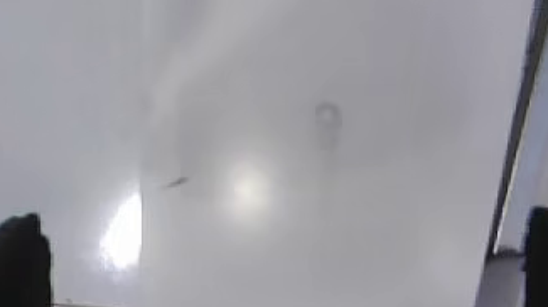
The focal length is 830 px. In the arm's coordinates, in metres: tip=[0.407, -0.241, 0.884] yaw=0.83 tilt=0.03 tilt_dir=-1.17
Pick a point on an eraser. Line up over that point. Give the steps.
Eraser: at (338, 54)
Spot straight below the gripper: (283, 181)
Error right in the image ≈ 0.009 m
Error up in the image ≈ 0.023 m
Image right, in the arm's axes = (cos(yaw), sin(yaw)) = (cos(0.83), sin(0.83)) = (0.675, 0.738)
Image up, in the arm's axes = (-sin(yaw), cos(yaw)) = (-0.738, 0.675)
Move = error right * image right + error up * image up = 0.009 * (0.675, 0.738) + 0.023 * (-0.738, 0.675) = (-0.011, 0.022) m
Target = tip + move = (0.407, -0.241) + (-0.011, 0.022) = (0.396, -0.219) m
Length of the move = sqrt((-0.011)^2 + 0.022^2) = 0.025 m
Already lined up (within 0.02 m)? 0.025 >= 0.02, so no
